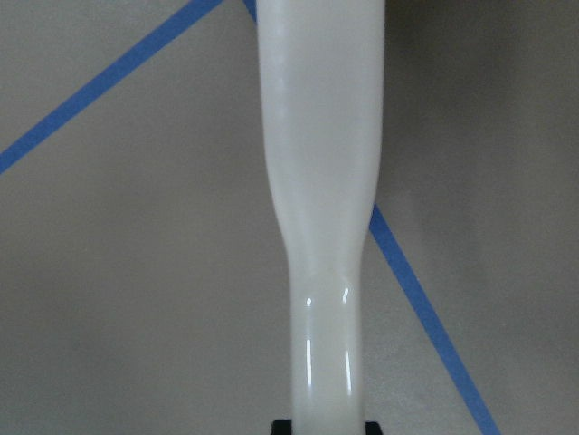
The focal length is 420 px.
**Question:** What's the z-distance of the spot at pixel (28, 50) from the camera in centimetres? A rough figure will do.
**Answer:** 25

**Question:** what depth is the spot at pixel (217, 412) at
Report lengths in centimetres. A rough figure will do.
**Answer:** 29

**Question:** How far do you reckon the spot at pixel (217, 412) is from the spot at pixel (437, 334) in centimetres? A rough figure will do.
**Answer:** 16

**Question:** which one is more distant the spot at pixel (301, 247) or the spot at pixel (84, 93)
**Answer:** spot at pixel (84, 93)

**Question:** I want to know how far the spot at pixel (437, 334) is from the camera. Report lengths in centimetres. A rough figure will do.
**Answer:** 24

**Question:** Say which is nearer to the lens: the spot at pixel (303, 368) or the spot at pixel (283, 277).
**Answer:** spot at pixel (303, 368)

